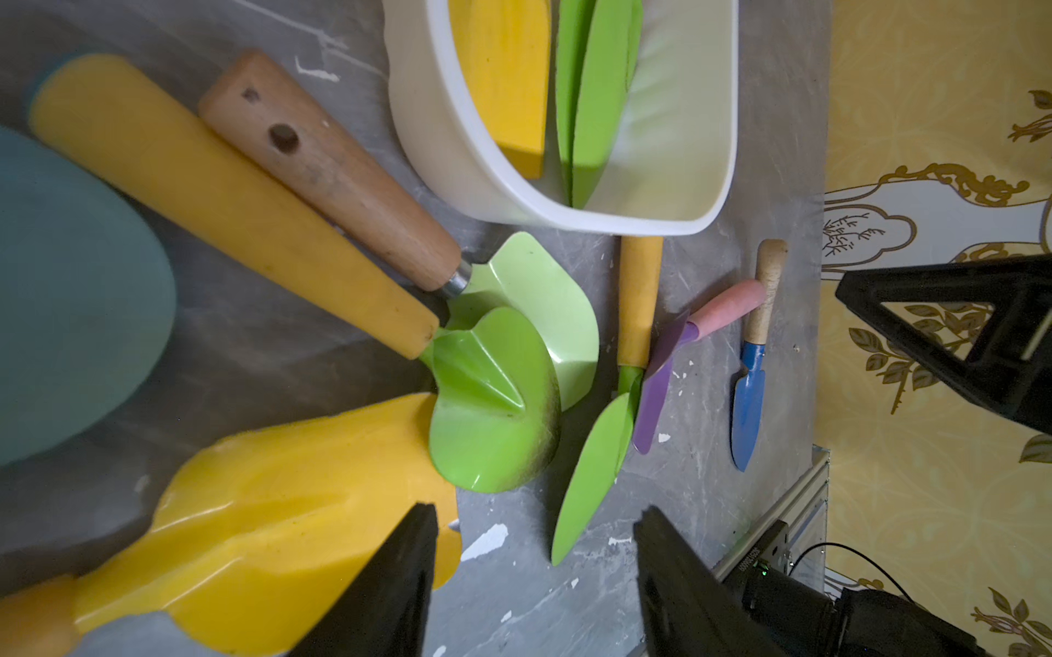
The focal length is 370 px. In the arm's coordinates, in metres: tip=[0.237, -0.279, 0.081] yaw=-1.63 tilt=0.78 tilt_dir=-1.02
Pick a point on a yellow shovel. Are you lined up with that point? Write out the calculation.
Yellow shovel: pixel (273, 511)
Spot straight below the gripper: (441, 460)
Offset right in the picture ≈ -0.050 m
Offset up in the picture ≈ -0.009 m
Picture right, in the arm's axes = (cos(yaw), sin(yaw)) = (cos(-1.63), sin(-1.63)) = (-0.059, -0.998)
Picture up, in the arm's axes = (-sin(yaw), cos(yaw)) = (0.998, -0.059)
Move = offset right * picture right + offset up * picture up = -0.050 * (-0.059, -0.998) + (-0.009) * (0.998, -0.059) = (-0.006, 0.050) m
Goal = tip + move = (0.237, -0.279) + (-0.006, 0.050) = (0.231, -0.229) m
Distance to move = sqrt((-0.006)^2 + 0.050^2) = 0.050 m
Lined up (within 0.02 m)? 0.050 >= 0.02, so no
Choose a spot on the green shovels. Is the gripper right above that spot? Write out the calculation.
Green shovels: pixel (495, 409)
Spot straight below the gripper: (441, 460)
Offset right in the picture ≈ 0.022 m
Offset up in the picture ≈ 0.014 m
Picture right, in the arm's axes = (cos(yaw), sin(yaw)) = (cos(-1.63), sin(-1.63)) = (-0.059, -0.998)
Picture up, in the arm's axes = (-sin(yaw), cos(yaw)) = (0.998, -0.059)
Move = offset right * picture right + offset up * picture up = 0.022 * (-0.059, -0.998) + 0.014 * (0.998, -0.059) = (0.013, -0.023) m
Goal = tip + move = (0.237, -0.279) + (0.013, -0.023) = (0.250, -0.302) m
Distance to move = sqrt(0.013^2 + (-0.023)^2) = 0.026 m
Lined up (within 0.02 m)? 0.026 >= 0.02, so no
